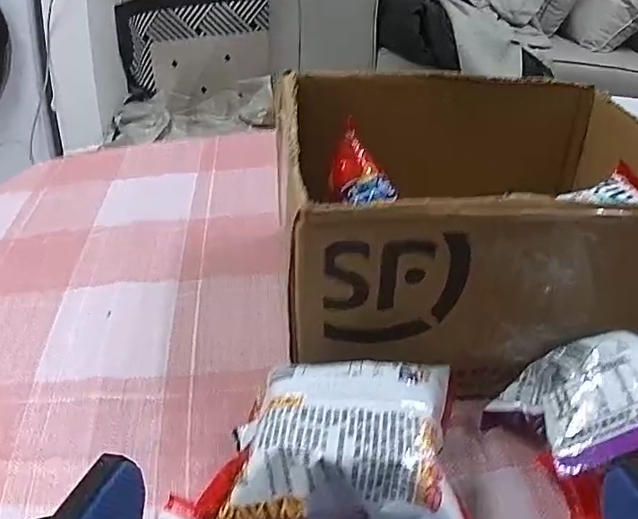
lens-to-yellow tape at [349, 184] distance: No yellow tape in this image.
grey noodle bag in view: True.
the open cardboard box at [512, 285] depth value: 10.1 in.
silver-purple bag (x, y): [603, 401]
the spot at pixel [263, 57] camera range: 97.4 in.
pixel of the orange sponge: Not in the image.
